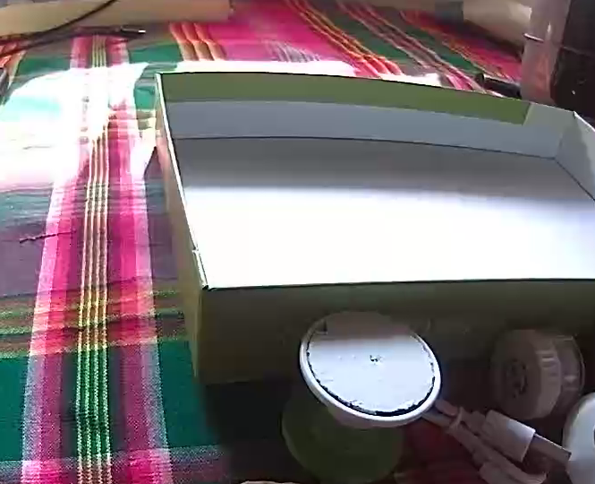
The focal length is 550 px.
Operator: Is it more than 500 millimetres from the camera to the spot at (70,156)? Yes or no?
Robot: no
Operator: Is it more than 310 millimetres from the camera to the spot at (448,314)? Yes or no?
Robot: no
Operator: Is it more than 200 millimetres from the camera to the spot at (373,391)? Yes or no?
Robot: no
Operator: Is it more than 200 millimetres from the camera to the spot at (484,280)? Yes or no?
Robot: no
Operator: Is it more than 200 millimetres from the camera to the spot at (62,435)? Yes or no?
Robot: no
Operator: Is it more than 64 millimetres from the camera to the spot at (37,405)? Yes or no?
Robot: yes
